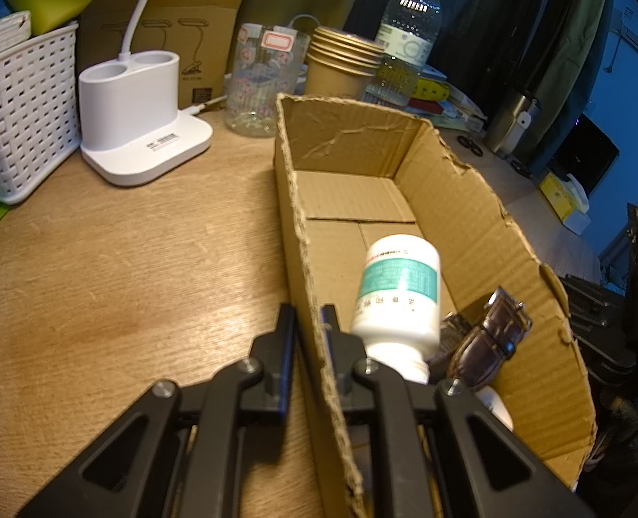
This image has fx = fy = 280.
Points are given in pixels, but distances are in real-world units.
[request] Next, the distance between the point at <287, 356> and the point at <532, 314>.
[reply] 5.2 inches.
[request] i need the depth for the point at <177, 166>
[reply] 7.1 inches.
[request] For the point at <532, 314> and the point at <287, 356>, whose distance to the camera is larger?
[reply] The point at <532, 314>.
[request] Does the point at <114, 226> fall at a range of less than 2.4 inches from the camera?
[reply] No.
[request] How far back from the lens is the point at <290, 477>?
[reply] 3.6 inches.
[request] Find the depth of the point at <234, 290>.
[reply] 5.4 inches.
